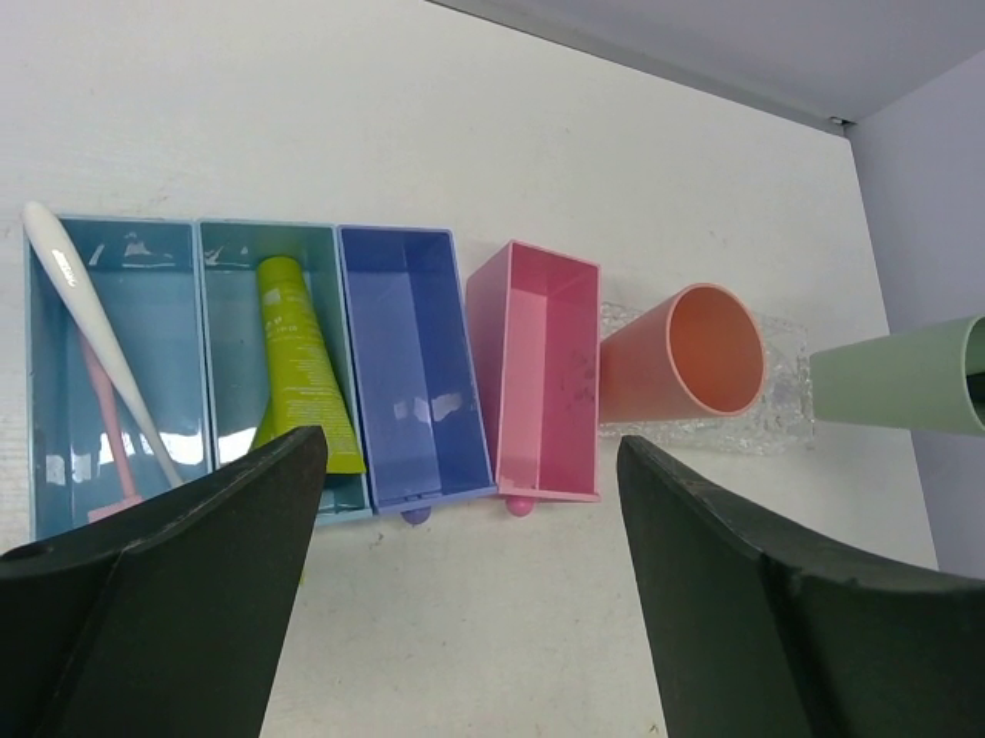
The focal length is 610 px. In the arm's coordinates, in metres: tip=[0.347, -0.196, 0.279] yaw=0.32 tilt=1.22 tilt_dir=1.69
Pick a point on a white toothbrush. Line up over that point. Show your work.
White toothbrush: pixel (85, 329)
Going straight down, the gripper lands at: (287, 506)
Offset right in the picture ≈ -0.114 m
Offset up in the picture ≈ 0.076 m
Picture right, in the arm's axes = (cos(yaw), sin(yaw)) = (cos(0.32), sin(0.32)) = (0.949, 0.315)
Picture up, in the arm's axes = (-sin(yaw), cos(yaw)) = (-0.315, 0.949)
Move = offset right · picture right + offset up · picture up = -0.114 · (0.949, 0.315) + 0.076 · (-0.315, 0.949) = (-0.132, 0.036) m
Goal = tip + move = (0.347, -0.196) + (-0.132, 0.036) = (0.215, -0.160) m
Length of the move = √((-0.132)² + 0.036²) = 0.137 m
Already lined up (within 0.02 m)? 0.137 ≥ 0.02, so no
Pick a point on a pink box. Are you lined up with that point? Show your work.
Pink box: pixel (539, 371)
Going straight down, the gripper lands at: (287, 506)
Offset right in the picture ≈ 0.176 m
Offset up in the picture ≈ 0.109 m
Picture right, in the arm's axes = (cos(yaw), sin(yaw)) = (cos(0.32), sin(0.32)) = (0.949, 0.315)
Picture up, in the arm's axes = (-sin(yaw), cos(yaw)) = (-0.315, 0.949)
Move = offset right · picture right + offset up · picture up = 0.176 · (0.949, 0.315) + 0.109 · (-0.315, 0.949) = (0.133, 0.159) m
Goal = tip + move = (0.347, -0.196) + (0.133, 0.159) = (0.480, -0.037) m
Length of the move = √(0.133² + 0.159²) = 0.207 m
Lined up (within 0.02 m)? 0.207 ≥ 0.02, so no
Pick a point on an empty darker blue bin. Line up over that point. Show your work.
Empty darker blue bin: pixel (404, 371)
Going straight down, the gripper lands at: (287, 506)
Offset right in the picture ≈ 0.068 m
Offset up in the picture ≈ 0.094 m
Picture right, in the arm's axes = (cos(yaw), sin(yaw)) = (cos(0.32), sin(0.32)) = (0.949, 0.315)
Picture up, in the arm's axes = (-sin(yaw), cos(yaw)) = (-0.315, 0.949)
Move = offset right · picture right + offset up · picture up = 0.068 · (0.949, 0.315) + 0.094 · (-0.315, 0.949) = (0.035, 0.111) m
Goal = tip + move = (0.347, -0.196) + (0.035, 0.111) = (0.382, -0.085) m
Length of the move = √(0.035² + 0.111²) = 0.116 m
Already lined up (within 0.02 m)? 0.116 ≥ 0.02, so no
